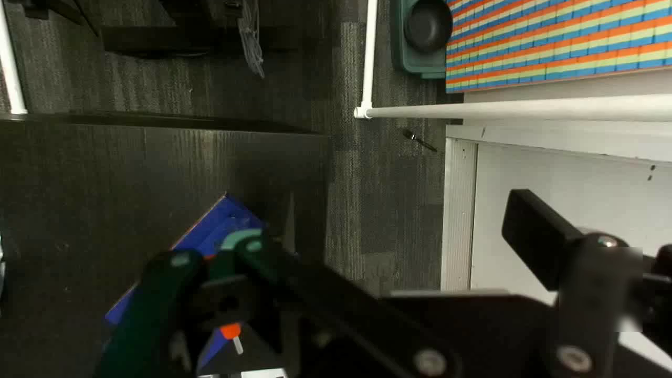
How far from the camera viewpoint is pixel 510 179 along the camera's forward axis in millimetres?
1164

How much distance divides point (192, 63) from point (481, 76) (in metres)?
0.886

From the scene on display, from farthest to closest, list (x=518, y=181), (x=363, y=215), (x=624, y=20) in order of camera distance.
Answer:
(x=363, y=215)
(x=518, y=181)
(x=624, y=20)

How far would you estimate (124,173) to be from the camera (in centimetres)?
41.1

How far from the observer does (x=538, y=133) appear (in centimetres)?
97.5

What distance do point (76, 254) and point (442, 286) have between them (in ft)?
4.334

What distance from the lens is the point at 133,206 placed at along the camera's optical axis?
0.418 meters

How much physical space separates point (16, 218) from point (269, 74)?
3.150ft

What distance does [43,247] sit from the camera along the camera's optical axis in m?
0.410

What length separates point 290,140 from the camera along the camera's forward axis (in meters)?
0.434

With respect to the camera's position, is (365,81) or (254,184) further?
(365,81)

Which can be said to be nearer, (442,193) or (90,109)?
(90,109)

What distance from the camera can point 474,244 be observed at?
1371 mm

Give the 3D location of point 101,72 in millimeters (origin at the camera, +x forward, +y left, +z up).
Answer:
(1168, 716, 358)

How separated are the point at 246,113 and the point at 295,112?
6.33 inches

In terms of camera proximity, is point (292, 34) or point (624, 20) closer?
point (624, 20)

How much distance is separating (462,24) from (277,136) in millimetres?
1005

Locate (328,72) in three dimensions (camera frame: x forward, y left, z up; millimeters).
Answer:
(1296, 29, 396)

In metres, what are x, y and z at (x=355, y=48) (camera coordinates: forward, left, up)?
(1.298, -0.061, 0.477)

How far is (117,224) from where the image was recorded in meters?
0.418

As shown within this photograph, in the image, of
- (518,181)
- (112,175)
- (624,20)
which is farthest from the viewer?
(518,181)

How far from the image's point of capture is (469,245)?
1404 mm

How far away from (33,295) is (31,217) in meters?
0.087
